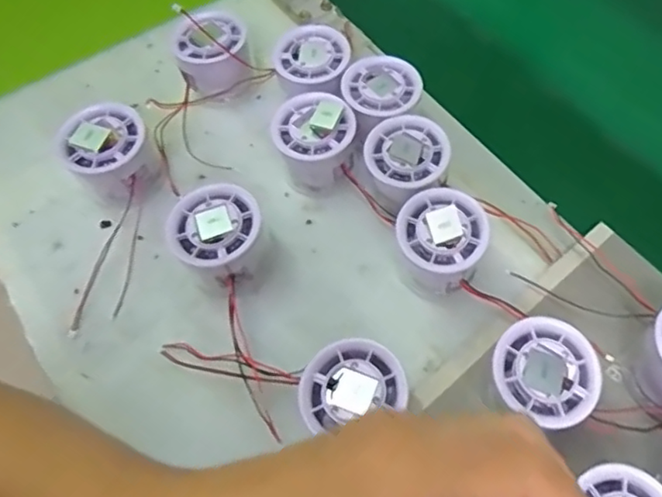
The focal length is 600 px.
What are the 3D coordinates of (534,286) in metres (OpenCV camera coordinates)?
(0.140, 0.025, 0.404)

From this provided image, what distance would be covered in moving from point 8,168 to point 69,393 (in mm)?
188

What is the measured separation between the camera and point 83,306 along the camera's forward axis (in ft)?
1.386

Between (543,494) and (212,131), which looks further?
(212,131)

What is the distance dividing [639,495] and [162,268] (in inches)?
12.60

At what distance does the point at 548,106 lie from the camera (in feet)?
1.836

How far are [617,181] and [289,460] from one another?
0.515 meters

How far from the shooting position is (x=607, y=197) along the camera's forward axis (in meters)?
0.597

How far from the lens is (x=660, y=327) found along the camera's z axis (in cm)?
33.2

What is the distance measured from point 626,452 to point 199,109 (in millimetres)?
380

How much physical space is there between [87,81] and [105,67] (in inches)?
0.81

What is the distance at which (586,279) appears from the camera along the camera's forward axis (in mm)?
404

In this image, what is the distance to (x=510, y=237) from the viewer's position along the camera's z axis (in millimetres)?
416

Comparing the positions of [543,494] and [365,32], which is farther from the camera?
[365,32]

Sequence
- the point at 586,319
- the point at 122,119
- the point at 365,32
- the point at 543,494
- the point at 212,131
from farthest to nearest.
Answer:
the point at 365,32
the point at 212,131
the point at 122,119
the point at 586,319
the point at 543,494

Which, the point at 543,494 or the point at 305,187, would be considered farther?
the point at 305,187

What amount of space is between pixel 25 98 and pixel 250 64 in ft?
0.632

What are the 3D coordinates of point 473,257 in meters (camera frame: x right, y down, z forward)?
(0.088, 0.004, 0.364)

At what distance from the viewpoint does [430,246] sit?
0.367 meters

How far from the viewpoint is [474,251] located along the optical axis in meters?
0.364

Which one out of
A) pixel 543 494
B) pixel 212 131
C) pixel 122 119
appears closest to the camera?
pixel 543 494

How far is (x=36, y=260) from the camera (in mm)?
447

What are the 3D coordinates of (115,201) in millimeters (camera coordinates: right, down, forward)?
(-157, -38, 467)
